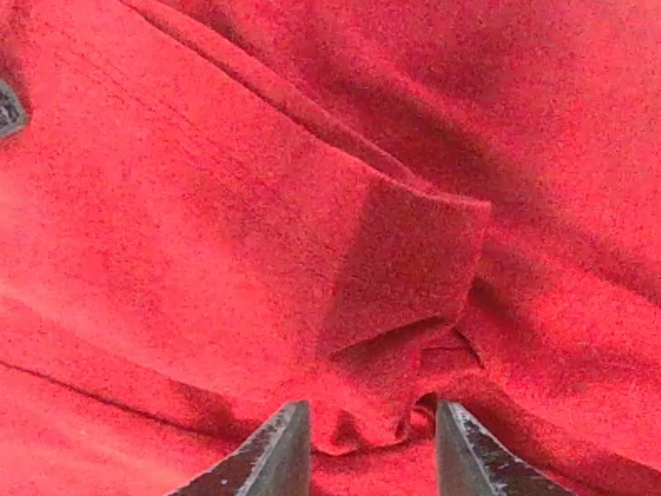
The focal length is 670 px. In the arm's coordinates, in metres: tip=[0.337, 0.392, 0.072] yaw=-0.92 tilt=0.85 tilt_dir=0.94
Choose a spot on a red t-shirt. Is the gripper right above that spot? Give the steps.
Red t-shirt: at (636, 189)
Going straight down, the gripper lands at: (392, 397)
Gap right in the picture ≈ 0.057 m
Gap up in the picture ≈ 0.051 m
Picture right, in the arm's axes = (cos(yaw), sin(yaw)) = (cos(-0.92), sin(-0.92)) = (0.606, -0.796)
Picture up, in the arm's axes = (-sin(yaw), cos(yaw)) = (0.796, 0.606)
Move = gap right × picture right + gap up × picture up = 0.057 × (0.606, -0.796) + 0.051 × (0.796, 0.606) = (0.075, -0.014) m
Target = tip + move = (0.337, 0.392) + (0.075, -0.014) = (0.412, 0.378) m
Length of the move = √(0.075² + (-0.014)²) = 0.076 m
Lined up (within 0.02 m)? 0.076 ≥ 0.02, so no
